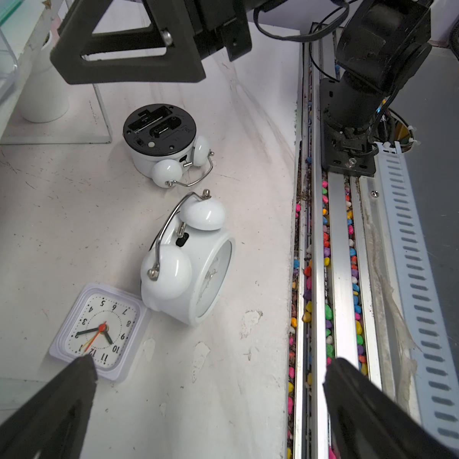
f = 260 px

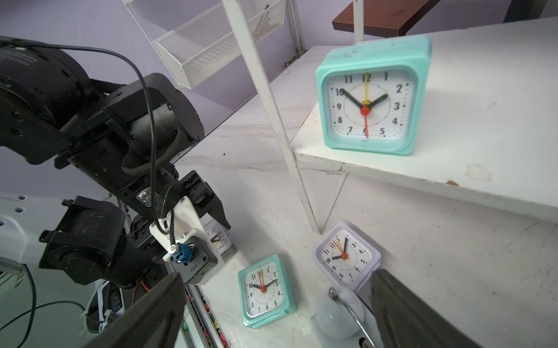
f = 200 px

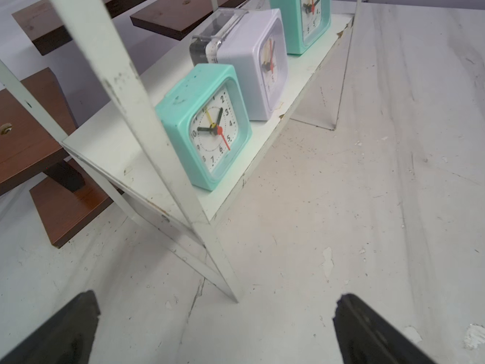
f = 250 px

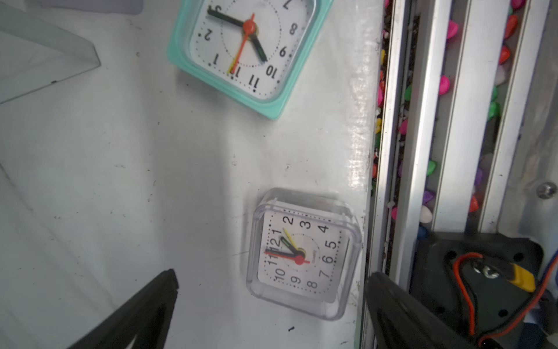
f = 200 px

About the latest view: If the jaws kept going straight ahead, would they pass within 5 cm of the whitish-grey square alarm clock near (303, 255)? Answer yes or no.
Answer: yes
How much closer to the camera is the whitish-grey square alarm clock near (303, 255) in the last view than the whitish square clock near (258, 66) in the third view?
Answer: 4.6 cm
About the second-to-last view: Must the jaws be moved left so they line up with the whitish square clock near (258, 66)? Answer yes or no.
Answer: no
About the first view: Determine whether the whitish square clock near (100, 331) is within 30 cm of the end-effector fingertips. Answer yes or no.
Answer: yes
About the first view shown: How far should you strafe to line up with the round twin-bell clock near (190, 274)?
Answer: 1.7 cm to the left
